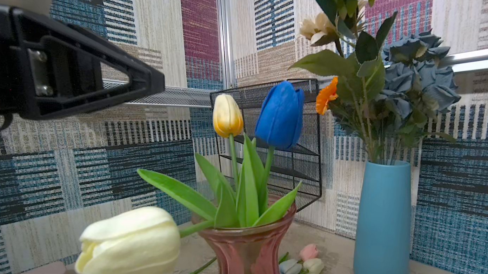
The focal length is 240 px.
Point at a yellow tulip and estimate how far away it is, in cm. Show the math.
Pixel: (228, 121)
Edge pixels: (221, 94), (231, 134)
Size in the image = √((231 - 221)² + (134 - 94)²) = 41 px
True size ≈ 4.6 cm
Distance from the camera = focal length × true size / size in the image = 240 × 4.6 / 41 = 26.9 cm
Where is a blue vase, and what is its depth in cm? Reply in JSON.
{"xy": [383, 226], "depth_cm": 40.5}
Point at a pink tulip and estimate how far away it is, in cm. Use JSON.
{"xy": [308, 253], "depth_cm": 50.4}
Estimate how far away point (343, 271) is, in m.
0.49
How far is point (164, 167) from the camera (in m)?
0.77
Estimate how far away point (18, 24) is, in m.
0.15
